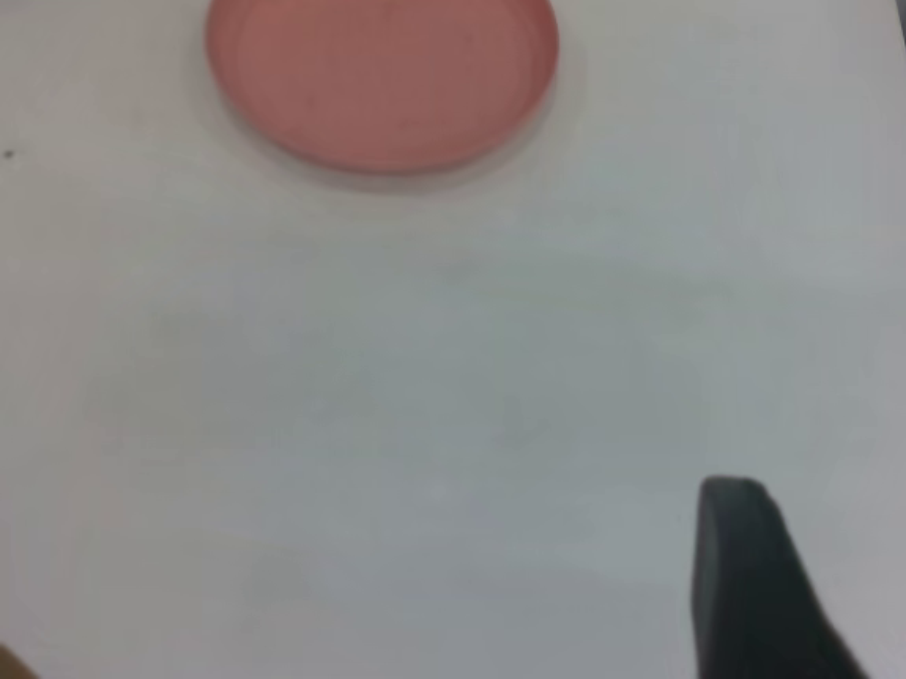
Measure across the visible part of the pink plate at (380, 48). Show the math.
Real span: about 20.6 cm
Edge pixels: (207, 47), (558, 47)
Span in pixels = 558 - 207 = 351 px
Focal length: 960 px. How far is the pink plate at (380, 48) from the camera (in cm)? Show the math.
Depth = focal length * real span / span in pixels = 960 * 20.6 / 351 = 56.3 cm
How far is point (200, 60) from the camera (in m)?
0.563
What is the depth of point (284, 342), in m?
0.474
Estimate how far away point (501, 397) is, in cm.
46.9
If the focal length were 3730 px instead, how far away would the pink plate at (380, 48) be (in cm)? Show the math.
Depth = focal length * real span / span in pixels = 3730 * 20.6 / 351 = 218.9 cm
